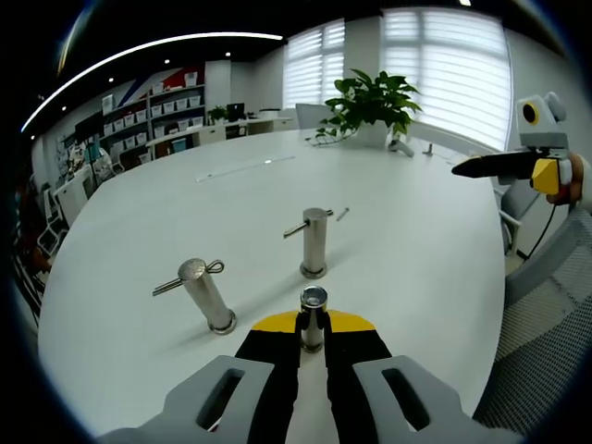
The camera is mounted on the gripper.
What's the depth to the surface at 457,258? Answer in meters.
0.201 m.
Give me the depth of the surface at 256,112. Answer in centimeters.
439.2 cm.
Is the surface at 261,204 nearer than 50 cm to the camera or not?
Yep.
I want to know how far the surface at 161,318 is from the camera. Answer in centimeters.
12.5 cm.
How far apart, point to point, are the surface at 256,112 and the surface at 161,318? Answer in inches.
212.9 in.
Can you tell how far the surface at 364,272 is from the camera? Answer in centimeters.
18.8 cm.
